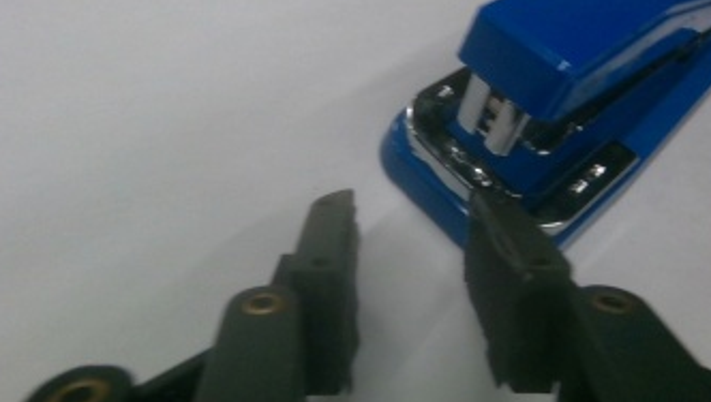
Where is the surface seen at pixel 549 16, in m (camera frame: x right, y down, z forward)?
(0.038, -0.036, 0.089)

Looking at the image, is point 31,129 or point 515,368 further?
point 31,129

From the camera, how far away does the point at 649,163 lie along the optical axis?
5.55 inches

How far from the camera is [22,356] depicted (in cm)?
9.7

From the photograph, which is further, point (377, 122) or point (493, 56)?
point (377, 122)

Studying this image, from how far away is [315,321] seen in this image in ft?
0.237

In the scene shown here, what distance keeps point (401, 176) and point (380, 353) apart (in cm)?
4.8

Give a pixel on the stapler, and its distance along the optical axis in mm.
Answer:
(566, 82), 82 mm

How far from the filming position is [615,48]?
8.7cm

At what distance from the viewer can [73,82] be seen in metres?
0.139

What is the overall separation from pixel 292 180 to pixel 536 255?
0.072 metres

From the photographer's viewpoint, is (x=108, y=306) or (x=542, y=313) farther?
(x=108, y=306)

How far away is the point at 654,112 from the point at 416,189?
0.082 meters

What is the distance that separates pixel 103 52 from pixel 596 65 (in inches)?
5.53

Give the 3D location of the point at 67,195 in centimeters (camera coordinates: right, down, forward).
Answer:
(-7.3, -0.1, 11.8)

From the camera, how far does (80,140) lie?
5.03 inches

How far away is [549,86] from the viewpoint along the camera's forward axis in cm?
8.4

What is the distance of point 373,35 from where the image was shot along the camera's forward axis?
6.49 inches
